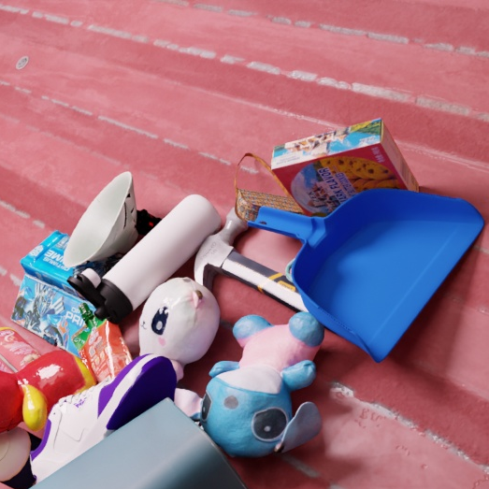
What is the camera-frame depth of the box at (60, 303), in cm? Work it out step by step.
Opposite edges: (68, 234), (19, 325)
Actual span across the view: about 16.1 cm
Span in pixels = sqrt((68 - 19)^2 + (325 - 234)^2) = 103 px
Focal length: about 860 px
Distance from the camera = focal length * actual span / span in pixels = 860 * 16.1 / 103 = 134.4 cm
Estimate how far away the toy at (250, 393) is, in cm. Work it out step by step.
Opposite edges: (256, 314), (256, 457)
Actual span across the view: about 17.6 cm
Span in pixels = 457 - 314 = 143 px
Distance from the camera = focal length * actual span / span in pixels = 860 * 17.6 / 143 = 105.8 cm
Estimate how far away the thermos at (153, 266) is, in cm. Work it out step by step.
Opposite edges: (90, 302), (218, 212)
Actual span across the view: about 22.2 cm
Span in pixels = sqrt((218 - 90)^2 + (302 - 212)^2) = 156 px
Distance from the camera = focal length * actual span / span in pixels = 860 * 22.2 / 156 = 122.4 cm
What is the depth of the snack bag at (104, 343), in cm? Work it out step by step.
Opposite edges: (83, 303), (113, 377)
Actual span across the view: about 11.5 cm
Span in pixels = sqrt((113 - 83)^2 + (377 - 303)^2) = 80 px
Distance from the camera = focal length * actual span / span in pixels = 860 * 11.5 / 80 = 123.6 cm
